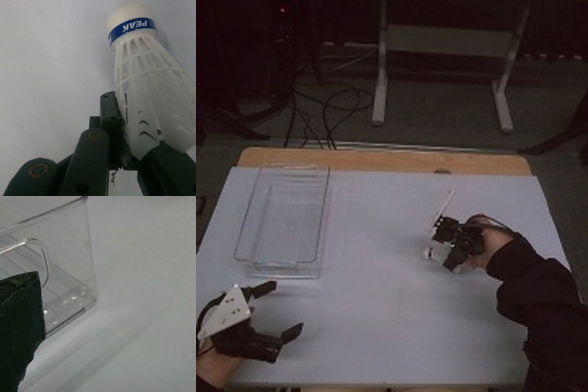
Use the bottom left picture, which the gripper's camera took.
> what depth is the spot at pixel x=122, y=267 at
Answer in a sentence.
The camera is 232 millimeters from the spot at pixel x=122, y=267.
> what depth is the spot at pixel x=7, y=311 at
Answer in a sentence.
The camera is 77 millimeters from the spot at pixel x=7, y=311.
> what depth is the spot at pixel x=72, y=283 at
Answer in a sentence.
The camera is 177 millimeters from the spot at pixel x=72, y=283.
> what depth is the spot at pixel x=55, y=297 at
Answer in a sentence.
The camera is 173 millimeters from the spot at pixel x=55, y=297.
